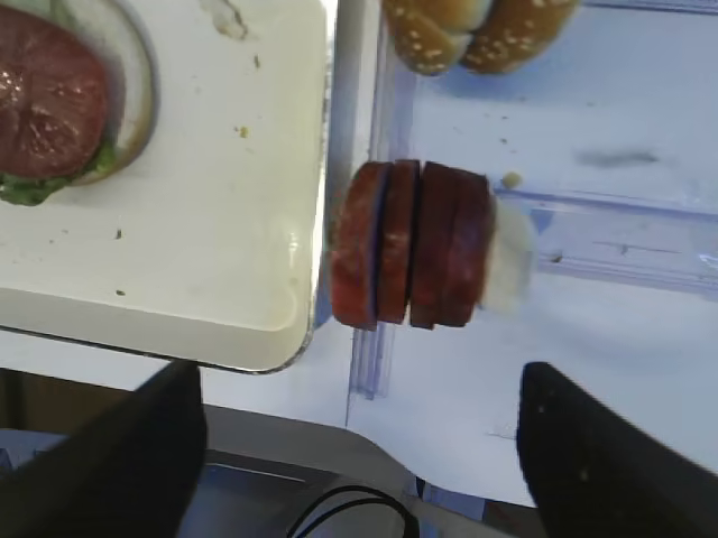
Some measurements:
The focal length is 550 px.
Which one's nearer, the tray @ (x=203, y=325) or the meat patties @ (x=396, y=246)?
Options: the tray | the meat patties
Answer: the meat patties
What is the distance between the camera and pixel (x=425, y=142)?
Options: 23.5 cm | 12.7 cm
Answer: 23.5 cm
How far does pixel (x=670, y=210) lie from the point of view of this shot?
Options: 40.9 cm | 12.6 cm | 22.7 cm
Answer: 22.7 cm
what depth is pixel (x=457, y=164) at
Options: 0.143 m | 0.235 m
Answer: 0.235 m
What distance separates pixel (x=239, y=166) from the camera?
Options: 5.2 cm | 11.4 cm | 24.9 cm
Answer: 24.9 cm
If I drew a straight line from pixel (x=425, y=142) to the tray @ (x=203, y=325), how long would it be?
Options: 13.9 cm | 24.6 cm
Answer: 13.9 cm
